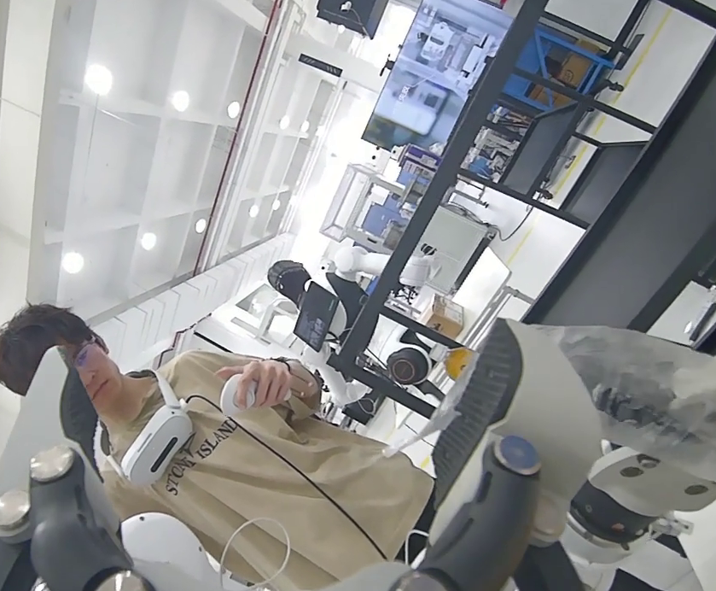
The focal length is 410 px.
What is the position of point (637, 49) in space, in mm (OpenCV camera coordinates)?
(1757, -1532, 2707)

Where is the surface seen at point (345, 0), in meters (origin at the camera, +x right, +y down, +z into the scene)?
(-0.079, -2.050, 2.837)

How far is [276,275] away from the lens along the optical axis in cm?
158.4

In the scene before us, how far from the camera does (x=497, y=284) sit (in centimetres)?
159.8

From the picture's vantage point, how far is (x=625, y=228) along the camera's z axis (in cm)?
77.4

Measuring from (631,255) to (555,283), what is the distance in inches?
7.38

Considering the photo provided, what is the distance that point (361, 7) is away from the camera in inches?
111.65

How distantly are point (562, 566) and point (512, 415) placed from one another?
0.03m

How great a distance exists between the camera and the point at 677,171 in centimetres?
69.5

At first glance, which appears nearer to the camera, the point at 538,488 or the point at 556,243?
the point at 538,488

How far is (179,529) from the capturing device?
1.246 feet

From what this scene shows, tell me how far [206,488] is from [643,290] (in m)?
0.73

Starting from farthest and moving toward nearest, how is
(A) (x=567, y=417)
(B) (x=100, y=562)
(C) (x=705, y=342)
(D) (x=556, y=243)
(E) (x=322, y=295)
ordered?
(D) (x=556, y=243) → (E) (x=322, y=295) → (C) (x=705, y=342) → (A) (x=567, y=417) → (B) (x=100, y=562)

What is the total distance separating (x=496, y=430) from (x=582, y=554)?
29.9 centimetres

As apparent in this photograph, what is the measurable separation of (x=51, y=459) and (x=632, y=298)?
0.72m

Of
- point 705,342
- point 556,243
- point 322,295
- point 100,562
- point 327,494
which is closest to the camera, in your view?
point 100,562

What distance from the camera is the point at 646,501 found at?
26.7 cm

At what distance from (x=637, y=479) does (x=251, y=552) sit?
56.0 cm

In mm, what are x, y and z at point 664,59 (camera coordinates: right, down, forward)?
(1647, -1262, 2322)

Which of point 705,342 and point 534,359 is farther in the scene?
point 705,342

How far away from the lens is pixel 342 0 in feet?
9.31

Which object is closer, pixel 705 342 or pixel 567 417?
pixel 567 417

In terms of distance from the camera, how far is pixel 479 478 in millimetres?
77
